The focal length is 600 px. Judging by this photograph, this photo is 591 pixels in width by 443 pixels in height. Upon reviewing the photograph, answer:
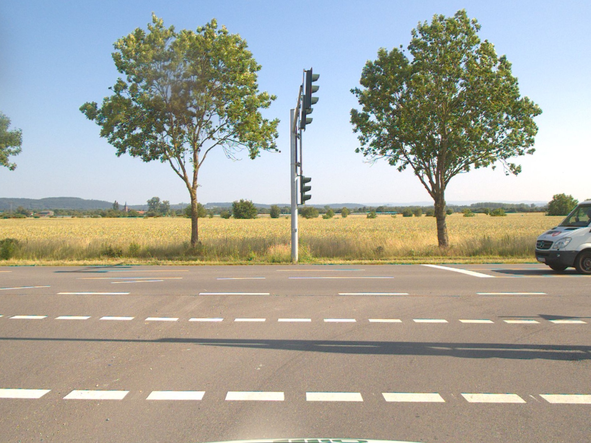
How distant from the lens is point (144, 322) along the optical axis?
896 cm

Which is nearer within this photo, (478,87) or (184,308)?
(184,308)

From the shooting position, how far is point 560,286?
1423 centimetres

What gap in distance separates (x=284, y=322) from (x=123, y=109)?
24103 mm

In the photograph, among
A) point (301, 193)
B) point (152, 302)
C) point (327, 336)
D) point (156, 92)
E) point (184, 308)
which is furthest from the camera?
point (156, 92)

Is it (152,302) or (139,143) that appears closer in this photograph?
(152,302)

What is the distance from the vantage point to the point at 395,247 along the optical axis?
35.2 meters

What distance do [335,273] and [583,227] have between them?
758 cm

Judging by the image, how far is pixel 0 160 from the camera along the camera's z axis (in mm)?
37003

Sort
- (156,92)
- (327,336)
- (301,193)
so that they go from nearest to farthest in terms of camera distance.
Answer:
(327,336) → (301,193) → (156,92)

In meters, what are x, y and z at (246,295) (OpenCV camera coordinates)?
(-1.02, 1.47, 12.51)

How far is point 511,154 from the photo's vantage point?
100ft

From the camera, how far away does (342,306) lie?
10790mm

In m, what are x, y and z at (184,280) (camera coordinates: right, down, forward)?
(-2.98, 1.50, 15.95)

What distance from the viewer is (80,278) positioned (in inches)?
657

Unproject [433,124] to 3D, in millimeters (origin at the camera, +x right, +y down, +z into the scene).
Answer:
(7228, -4857, 31249)

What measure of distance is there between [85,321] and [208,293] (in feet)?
13.5

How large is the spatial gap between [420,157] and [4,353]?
2950 cm

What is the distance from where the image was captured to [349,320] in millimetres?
9156

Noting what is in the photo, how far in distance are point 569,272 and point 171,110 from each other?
24591 millimetres

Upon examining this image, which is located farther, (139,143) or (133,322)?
(139,143)

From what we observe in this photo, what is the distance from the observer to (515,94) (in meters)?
32.3

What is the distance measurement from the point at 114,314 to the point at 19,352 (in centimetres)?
285
